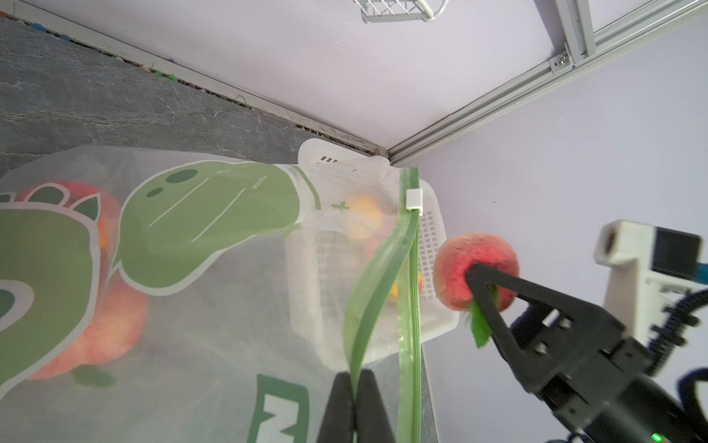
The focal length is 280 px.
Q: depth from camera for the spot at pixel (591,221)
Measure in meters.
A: 0.491 meters
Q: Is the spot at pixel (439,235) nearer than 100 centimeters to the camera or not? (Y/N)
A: Y
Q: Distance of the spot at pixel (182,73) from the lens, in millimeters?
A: 376 millimeters
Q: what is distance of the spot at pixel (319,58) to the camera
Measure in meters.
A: 0.428 meters
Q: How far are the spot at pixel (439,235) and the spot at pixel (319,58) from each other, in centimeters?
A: 36.5 centimeters
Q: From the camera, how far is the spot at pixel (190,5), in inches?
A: 12.9 inches
